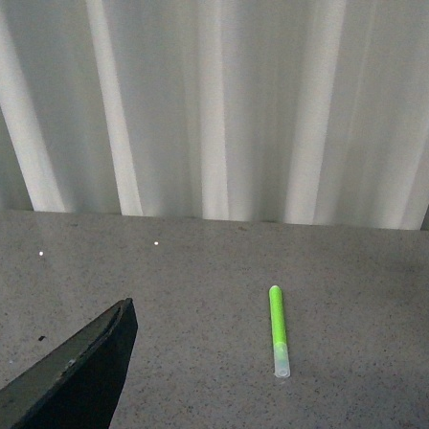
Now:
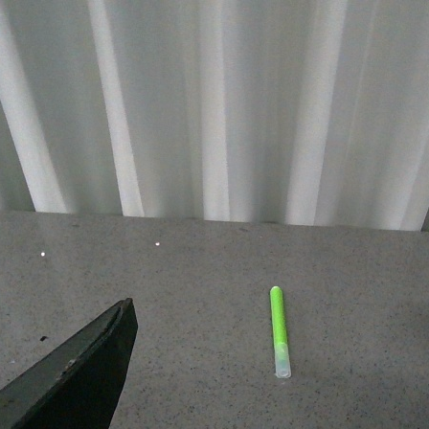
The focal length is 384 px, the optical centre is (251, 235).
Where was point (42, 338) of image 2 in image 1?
[40, 338]
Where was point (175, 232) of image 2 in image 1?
[174, 231]
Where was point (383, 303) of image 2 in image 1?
[382, 302]
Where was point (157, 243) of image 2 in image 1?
[156, 242]
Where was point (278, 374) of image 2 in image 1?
[277, 374]
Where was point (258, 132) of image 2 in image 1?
[257, 131]
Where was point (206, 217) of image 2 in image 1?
[205, 216]
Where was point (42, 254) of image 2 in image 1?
[40, 253]
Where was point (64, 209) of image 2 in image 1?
[62, 208]
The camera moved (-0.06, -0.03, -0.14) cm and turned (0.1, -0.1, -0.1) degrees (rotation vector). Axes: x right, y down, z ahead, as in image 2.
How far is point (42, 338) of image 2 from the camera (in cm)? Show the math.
Match in image 1: (40, 338)
Lens distortion: small
Without the rotation = (40, 338) rotated by (-0.1, 0.1, 0.1) degrees = (41, 338)
Parallax in x = 41 − 42 = -1 px, too small to triangulate
Depth by eye ≈ 43.6 cm
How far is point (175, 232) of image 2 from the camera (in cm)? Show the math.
Match in image 1: (174, 231)
Lens distortion: small
Without the rotation = (174, 231) rotated by (-0.1, 0.1, 0.1) degrees = (175, 232)
Parallax in x = 175 − 175 = 0 px, too small to triangulate
Depth by eye ≈ 64.5 cm
